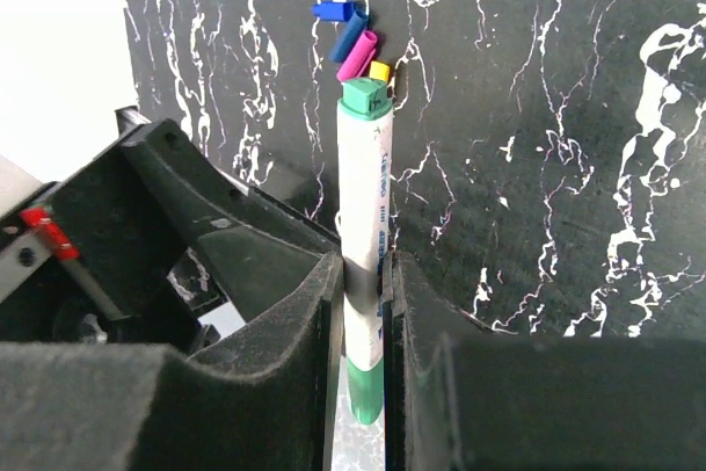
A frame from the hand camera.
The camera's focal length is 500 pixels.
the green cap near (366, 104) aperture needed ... 1 cm
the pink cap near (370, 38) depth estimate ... 34 cm
